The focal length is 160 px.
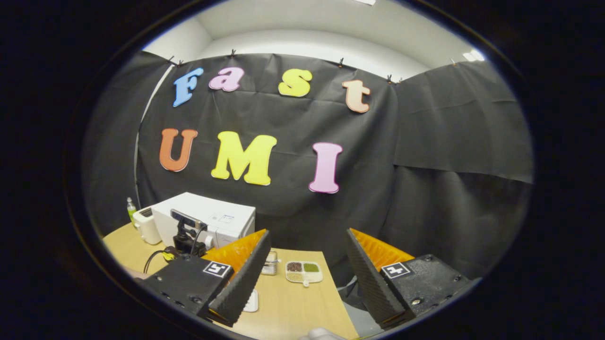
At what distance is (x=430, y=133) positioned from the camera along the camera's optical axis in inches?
21.79

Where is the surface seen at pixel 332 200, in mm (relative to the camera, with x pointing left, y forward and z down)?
(-159, 840, 173)

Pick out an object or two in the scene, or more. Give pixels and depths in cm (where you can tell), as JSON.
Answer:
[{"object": "toaster", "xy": [146, 225]}, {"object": "tabletop", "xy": [293, 307]}, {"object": "divided dish", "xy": [304, 271], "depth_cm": 51.4}, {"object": "microwave oven", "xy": [212, 220], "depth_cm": 46.3}, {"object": "small green bottle", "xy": [129, 207]}]

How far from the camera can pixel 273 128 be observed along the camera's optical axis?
2.596ft

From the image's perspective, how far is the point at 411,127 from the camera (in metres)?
0.689

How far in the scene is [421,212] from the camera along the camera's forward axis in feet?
1.878

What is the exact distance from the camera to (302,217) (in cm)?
83.2

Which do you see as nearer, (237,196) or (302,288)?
(302,288)

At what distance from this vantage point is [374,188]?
84.8cm

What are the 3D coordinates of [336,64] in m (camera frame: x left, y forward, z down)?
(-0.220, 0.778, -0.859)

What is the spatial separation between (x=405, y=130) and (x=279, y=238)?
1.075 meters

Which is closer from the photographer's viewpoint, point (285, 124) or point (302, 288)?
point (302, 288)

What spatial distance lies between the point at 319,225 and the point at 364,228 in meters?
0.300

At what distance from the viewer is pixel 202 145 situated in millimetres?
705

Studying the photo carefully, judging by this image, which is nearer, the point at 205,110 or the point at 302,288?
the point at 302,288

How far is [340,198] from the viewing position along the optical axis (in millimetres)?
843

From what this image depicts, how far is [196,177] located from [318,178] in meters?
0.700

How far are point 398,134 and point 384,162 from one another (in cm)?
23.4
